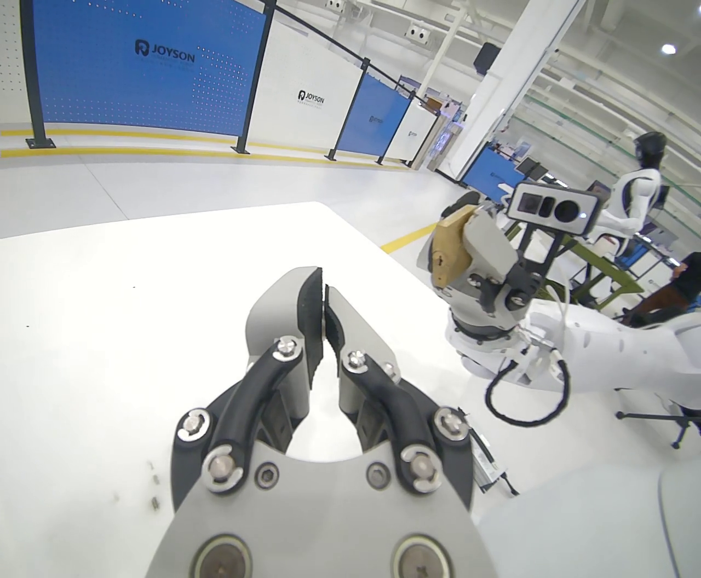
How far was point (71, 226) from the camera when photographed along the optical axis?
1.111 meters

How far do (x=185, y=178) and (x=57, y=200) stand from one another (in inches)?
29.12

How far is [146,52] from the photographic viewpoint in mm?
1500

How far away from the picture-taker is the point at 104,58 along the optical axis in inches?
53.94

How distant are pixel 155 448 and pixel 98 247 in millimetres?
314

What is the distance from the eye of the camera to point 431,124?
474.6 cm

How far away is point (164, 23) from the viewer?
4.787 feet

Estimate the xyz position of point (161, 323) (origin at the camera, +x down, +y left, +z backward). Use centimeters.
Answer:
(4.0, 22.1, -33.4)

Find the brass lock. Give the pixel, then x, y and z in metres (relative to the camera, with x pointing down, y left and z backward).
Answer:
(450,247), at (-0.028, -0.074, -0.162)

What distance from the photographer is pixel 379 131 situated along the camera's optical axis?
3931 mm

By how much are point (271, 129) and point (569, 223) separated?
301.4cm

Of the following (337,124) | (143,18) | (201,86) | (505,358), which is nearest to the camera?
(505,358)

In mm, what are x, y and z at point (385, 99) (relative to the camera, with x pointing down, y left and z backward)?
(-2666, -755, -3533)

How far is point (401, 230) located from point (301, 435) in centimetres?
261.3

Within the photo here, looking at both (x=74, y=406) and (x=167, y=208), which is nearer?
(x=74, y=406)

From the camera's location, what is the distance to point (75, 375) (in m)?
0.254

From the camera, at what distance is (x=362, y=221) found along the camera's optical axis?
241.2cm

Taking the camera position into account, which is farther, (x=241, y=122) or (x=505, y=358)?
(x=241, y=122)
